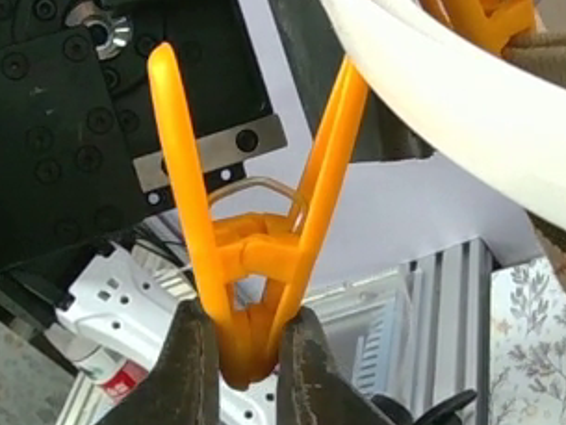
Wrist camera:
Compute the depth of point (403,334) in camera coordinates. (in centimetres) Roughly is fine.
77 centimetres

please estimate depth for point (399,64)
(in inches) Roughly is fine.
4 inches

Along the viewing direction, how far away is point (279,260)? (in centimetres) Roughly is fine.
13 centimetres

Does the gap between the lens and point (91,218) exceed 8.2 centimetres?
yes

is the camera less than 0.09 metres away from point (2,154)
no

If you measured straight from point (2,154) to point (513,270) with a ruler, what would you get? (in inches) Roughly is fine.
25 inches

